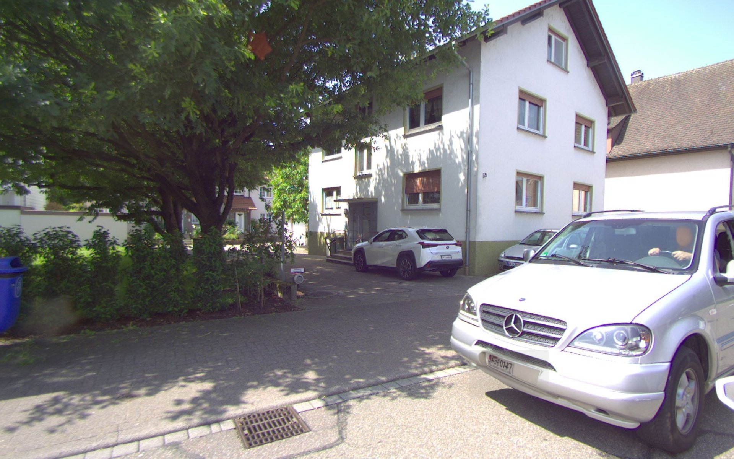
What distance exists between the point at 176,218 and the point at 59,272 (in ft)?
46.2

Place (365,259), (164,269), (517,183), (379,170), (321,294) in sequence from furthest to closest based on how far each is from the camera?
(379,170) → (517,183) → (365,259) → (321,294) → (164,269)

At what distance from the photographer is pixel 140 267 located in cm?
575

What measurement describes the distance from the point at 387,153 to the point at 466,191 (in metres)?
4.33

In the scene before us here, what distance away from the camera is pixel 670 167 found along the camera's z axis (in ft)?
61.6

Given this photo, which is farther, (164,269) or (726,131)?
(726,131)

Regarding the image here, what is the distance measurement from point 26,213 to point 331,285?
25.4m

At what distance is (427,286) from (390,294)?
62.8 inches

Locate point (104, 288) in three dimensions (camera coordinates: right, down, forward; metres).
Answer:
(-3.87, 0.80, 5.49)

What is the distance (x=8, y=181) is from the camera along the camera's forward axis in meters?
10.8

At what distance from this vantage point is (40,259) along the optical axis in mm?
5104

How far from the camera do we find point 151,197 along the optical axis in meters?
18.0

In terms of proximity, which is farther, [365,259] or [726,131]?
[726,131]

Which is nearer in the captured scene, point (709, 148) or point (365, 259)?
point (365, 259)

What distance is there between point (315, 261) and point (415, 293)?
27.8ft

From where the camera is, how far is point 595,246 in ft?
16.5

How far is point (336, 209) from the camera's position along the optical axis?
19.2m

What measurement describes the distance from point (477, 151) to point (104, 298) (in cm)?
1014

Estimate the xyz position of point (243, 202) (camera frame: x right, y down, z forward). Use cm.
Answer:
(-1284, -289, 3826)

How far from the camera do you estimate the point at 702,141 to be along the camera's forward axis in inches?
687

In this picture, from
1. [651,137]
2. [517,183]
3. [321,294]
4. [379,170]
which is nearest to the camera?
[321,294]

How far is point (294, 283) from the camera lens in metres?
8.65

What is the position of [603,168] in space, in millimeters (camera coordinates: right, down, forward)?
(13146, -3449, 21154)
